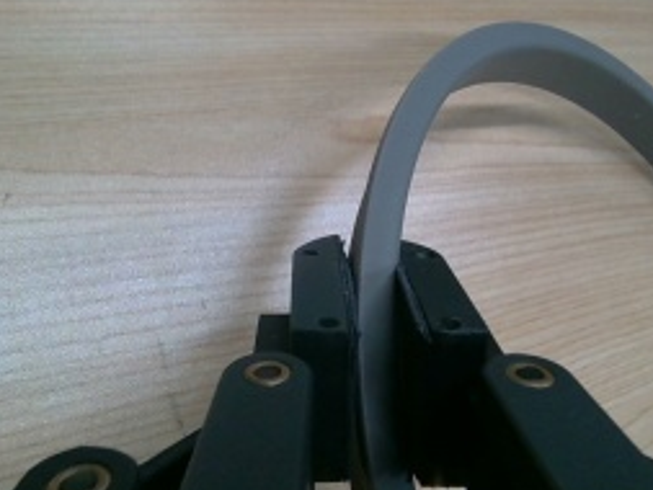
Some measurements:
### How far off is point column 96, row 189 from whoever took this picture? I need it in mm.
116 mm

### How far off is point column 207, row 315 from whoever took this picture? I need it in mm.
118 mm

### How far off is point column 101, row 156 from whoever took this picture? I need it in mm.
119 mm

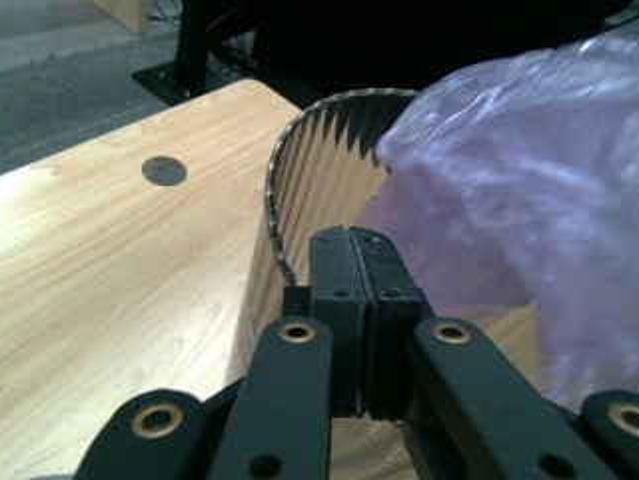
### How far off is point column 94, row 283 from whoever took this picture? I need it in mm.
379 mm

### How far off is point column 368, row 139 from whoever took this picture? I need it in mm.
236 mm

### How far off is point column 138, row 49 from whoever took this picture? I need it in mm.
1776 mm

